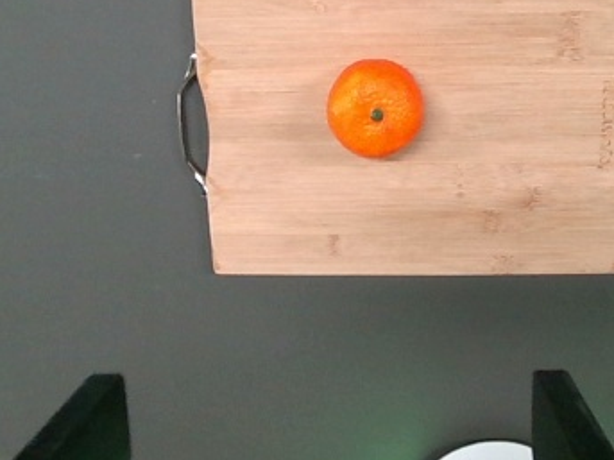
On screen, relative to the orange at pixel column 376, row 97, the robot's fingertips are lower.
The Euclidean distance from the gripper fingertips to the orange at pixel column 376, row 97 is 32 centimetres.
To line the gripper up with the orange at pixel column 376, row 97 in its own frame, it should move 1 centimetre to the right and 7 centimetres up.
